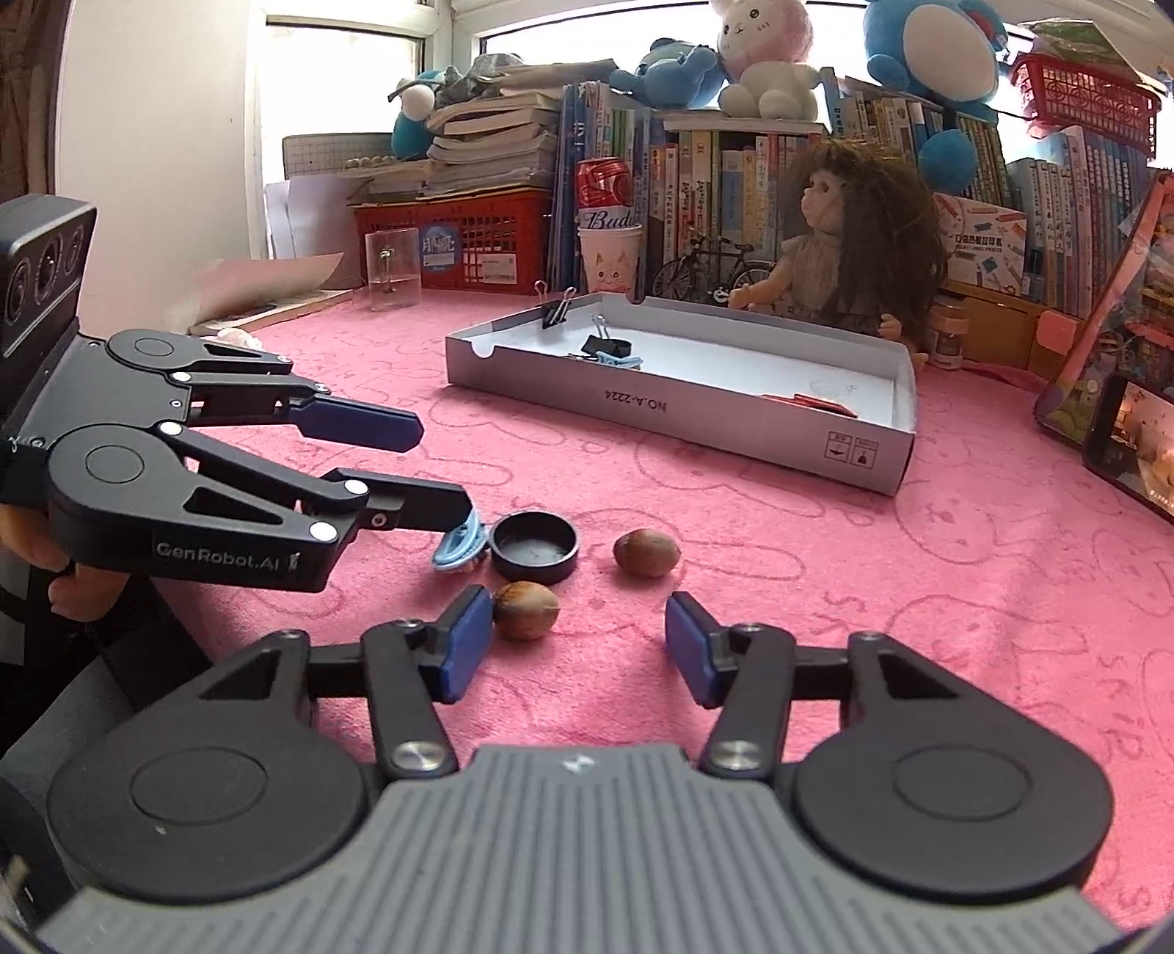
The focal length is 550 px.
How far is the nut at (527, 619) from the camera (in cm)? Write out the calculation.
True size ≈ 2.0 cm
Edge pixels: (527, 581), (527, 642)
Size in pixels = 642 - 581 = 61 px
Depth = focal length · true size / size in pixels = 550 · 2.0 / 61 = 18.0 cm
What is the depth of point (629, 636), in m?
0.17
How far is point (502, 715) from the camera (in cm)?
14.4
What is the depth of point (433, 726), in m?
0.06
